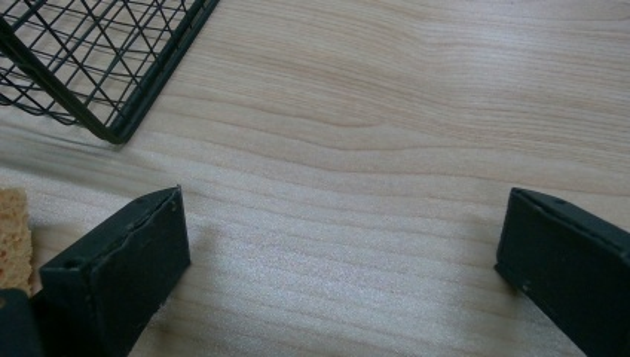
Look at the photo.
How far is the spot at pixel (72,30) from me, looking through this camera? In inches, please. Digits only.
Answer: 5.5
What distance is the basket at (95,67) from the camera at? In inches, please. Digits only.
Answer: 5.1
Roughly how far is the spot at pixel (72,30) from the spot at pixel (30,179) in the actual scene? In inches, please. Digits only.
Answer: 2.8
